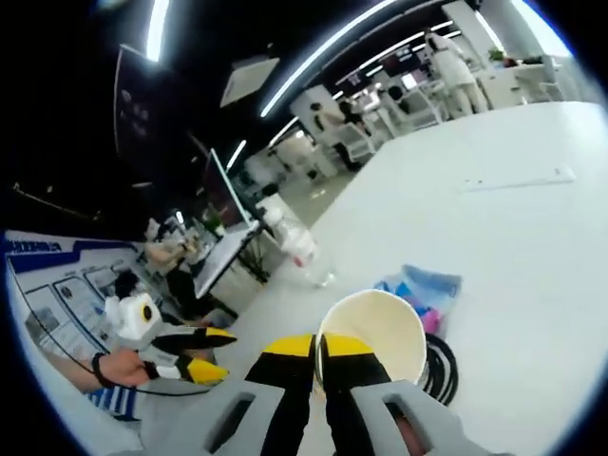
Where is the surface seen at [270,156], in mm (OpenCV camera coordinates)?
(-1040, -1929, 4478)

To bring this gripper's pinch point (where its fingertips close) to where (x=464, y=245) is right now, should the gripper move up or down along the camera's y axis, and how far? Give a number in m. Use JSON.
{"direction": "up", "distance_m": 0.042}

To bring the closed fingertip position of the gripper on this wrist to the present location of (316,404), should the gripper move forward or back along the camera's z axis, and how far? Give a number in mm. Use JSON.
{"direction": "forward", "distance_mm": 66}

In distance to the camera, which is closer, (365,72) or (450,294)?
(450,294)

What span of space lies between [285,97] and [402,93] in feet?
9.45

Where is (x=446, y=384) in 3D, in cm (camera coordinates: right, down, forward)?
(13.2, 14.7, 12.6)

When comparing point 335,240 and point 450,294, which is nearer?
point 450,294

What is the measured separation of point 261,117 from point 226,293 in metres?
4.03

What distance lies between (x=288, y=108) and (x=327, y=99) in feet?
3.07

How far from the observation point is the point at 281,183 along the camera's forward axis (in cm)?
473.6

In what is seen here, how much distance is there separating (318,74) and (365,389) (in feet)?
14.84

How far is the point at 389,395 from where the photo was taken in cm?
4.6

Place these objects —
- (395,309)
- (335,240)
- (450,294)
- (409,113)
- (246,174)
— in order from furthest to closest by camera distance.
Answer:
(246,174) > (409,113) > (335,240) > (450,294) > (395,309)

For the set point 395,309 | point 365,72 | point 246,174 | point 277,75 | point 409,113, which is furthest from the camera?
point 246,174

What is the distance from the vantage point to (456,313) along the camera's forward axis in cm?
18.0

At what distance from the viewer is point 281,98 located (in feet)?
12.09

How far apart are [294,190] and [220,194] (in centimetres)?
423.6

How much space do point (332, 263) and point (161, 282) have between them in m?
3.97

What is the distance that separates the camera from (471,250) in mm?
223

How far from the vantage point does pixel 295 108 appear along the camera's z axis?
12.400ft

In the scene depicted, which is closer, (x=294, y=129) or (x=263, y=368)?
(x=263, y=368)

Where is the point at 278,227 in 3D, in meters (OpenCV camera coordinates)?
(-0.060, -0.016, 0.344)

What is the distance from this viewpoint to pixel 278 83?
3.04m

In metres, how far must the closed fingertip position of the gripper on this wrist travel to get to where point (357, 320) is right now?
0.02

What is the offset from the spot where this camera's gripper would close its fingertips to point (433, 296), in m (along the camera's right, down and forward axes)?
(0.130, 0.016, 0.072)

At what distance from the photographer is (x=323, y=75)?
3.07m

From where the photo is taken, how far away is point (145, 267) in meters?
2.87
